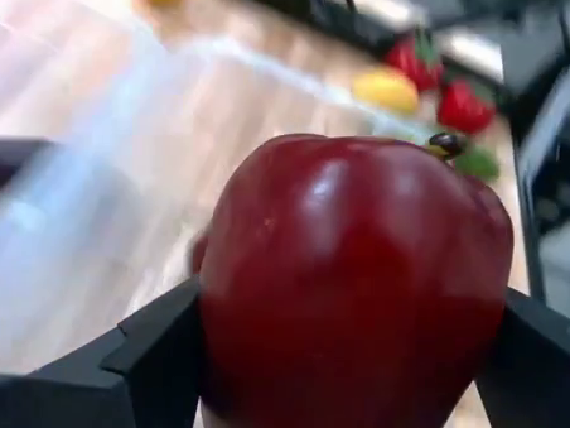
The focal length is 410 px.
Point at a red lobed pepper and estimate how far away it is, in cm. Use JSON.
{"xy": [412, 58], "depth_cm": 48.4}
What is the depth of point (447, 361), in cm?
7.6
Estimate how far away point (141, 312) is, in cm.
8.0
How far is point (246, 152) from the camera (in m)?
0.41
